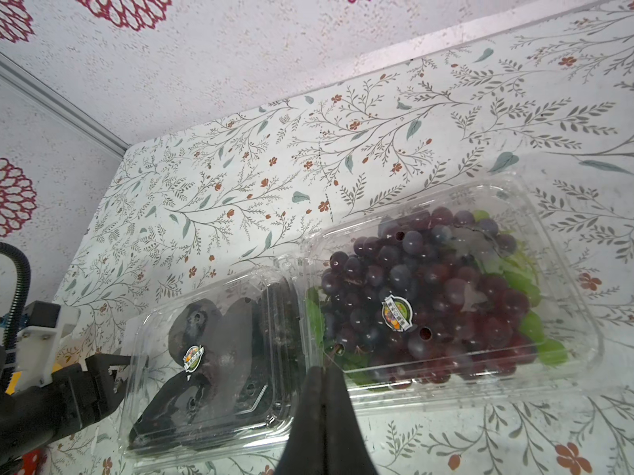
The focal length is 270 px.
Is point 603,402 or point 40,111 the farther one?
point 40,111

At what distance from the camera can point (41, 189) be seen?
2.084ft

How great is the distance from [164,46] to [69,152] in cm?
40.9

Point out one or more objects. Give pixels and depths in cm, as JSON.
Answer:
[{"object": "black-fruit box", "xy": [211, 370], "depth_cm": 25.3}, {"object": "purple-grape box", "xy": [441, 296], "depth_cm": 20.4}]

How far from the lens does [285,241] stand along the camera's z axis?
379 mm

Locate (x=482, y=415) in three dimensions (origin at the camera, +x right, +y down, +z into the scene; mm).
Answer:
(139, 139, 220)

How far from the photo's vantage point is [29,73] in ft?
1.954

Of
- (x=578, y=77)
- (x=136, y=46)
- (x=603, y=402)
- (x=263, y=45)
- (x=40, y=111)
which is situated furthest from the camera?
(x=40, y=111)

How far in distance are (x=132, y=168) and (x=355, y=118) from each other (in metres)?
0.580

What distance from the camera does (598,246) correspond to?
0.745 ft

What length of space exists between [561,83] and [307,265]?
362 millimetres

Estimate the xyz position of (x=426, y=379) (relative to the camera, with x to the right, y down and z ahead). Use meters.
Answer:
(0.086, 0.102, 0.205)

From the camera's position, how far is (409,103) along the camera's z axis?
38.0 centimetres

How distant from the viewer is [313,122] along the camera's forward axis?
0.453m

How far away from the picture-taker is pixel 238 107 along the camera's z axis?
592 millimetres

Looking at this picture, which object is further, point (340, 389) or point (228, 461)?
point (228, 461)

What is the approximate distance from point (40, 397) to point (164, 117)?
0.575 m

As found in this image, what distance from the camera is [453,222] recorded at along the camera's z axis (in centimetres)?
22.6
